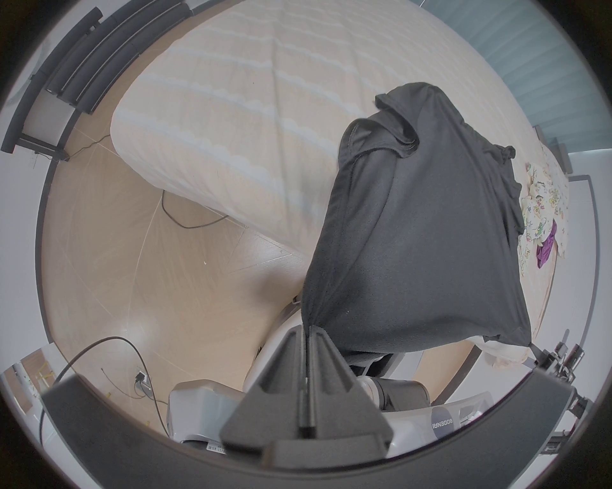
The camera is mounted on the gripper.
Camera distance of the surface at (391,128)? 0.176 metres
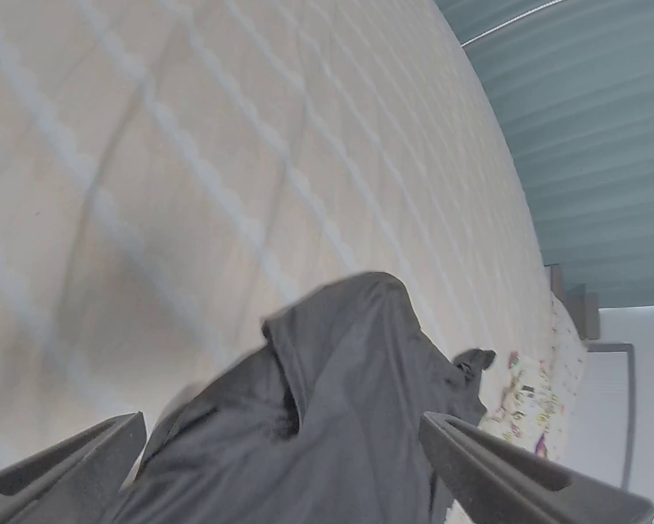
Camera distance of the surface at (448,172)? 0.531 metres
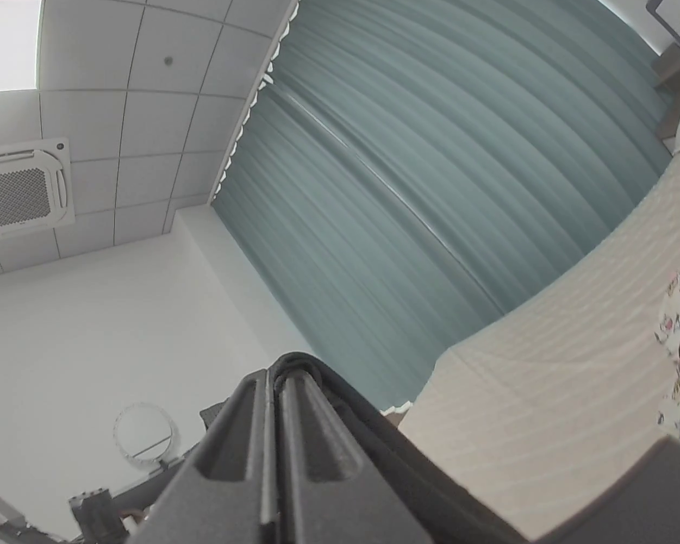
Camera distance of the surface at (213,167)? 2.613 metres
